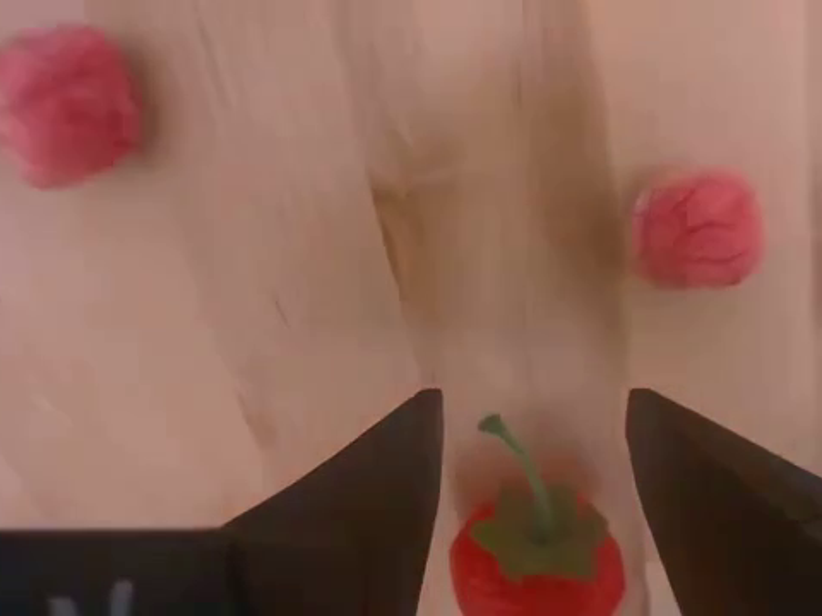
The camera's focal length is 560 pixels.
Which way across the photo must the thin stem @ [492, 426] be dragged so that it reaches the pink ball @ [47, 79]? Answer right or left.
left
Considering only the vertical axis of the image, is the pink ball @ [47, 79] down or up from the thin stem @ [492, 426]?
up
